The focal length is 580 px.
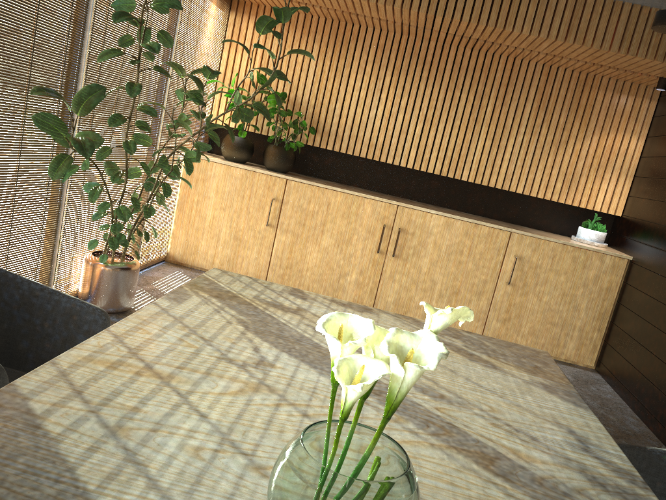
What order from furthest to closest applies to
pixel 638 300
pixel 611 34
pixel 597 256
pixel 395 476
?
pixel 597 256
pixel 638 300
pixel 611 34
pixel 395 476

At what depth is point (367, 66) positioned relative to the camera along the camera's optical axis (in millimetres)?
6573

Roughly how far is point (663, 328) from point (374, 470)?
481 centimetres

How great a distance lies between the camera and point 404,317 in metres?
3.01

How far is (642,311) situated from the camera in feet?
17.9

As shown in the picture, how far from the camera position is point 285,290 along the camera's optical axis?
301 cm

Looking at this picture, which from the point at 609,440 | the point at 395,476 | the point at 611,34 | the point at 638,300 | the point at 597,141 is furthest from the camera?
the point at 597,141

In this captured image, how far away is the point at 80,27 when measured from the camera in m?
4.04

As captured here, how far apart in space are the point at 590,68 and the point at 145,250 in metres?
5.00

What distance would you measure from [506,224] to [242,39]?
372 centimetres

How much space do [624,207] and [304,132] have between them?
3.74 m

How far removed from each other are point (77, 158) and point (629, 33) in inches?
189

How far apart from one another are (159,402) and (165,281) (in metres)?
4.44

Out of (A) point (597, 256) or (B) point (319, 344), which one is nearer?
(B) point (319, 344)

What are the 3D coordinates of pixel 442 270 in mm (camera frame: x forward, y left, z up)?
(6221, -1182, -221)

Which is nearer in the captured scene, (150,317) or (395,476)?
(395,476)

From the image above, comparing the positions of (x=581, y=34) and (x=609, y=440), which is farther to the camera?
(x=581, y=34)

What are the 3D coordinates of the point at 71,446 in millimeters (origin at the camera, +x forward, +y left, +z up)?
(1304, 592, -445)

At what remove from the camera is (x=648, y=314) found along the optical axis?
17.5 ft

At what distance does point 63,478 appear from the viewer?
119 cm

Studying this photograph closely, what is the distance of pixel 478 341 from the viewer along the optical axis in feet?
9.44

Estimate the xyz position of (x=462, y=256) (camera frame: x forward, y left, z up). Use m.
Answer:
(6.17, -1.39, -0.07)

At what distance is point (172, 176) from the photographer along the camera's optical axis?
15.9 feet
